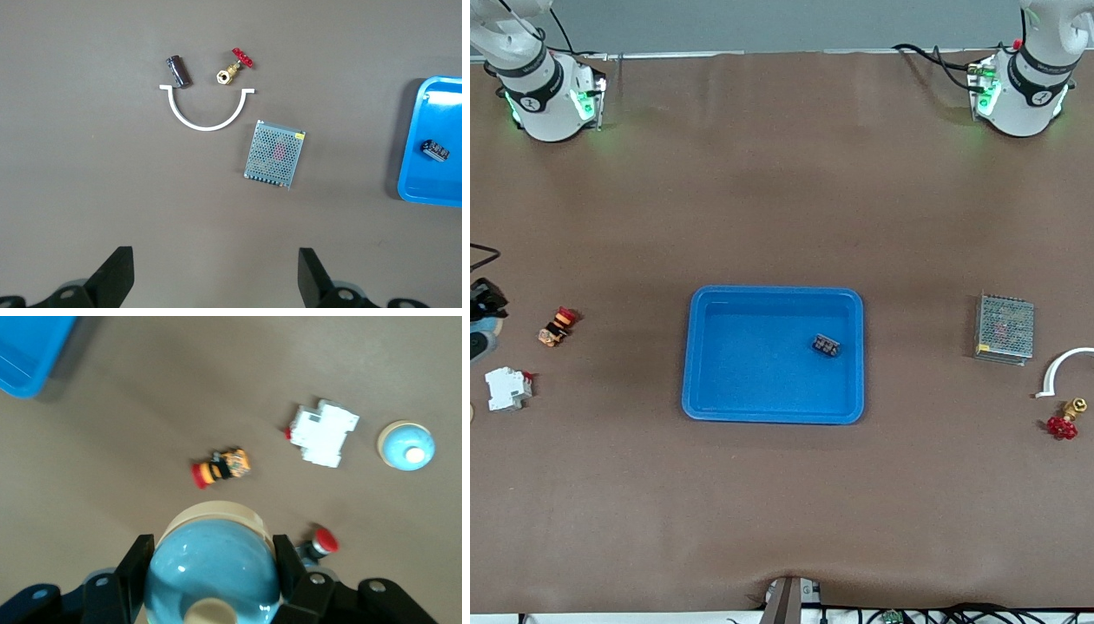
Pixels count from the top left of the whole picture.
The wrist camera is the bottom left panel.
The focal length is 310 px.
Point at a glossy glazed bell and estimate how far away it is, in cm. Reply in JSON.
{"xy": [212, 573], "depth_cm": 11.7}
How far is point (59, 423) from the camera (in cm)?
46.2
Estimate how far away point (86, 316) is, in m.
0.406
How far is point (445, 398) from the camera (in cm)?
38.3
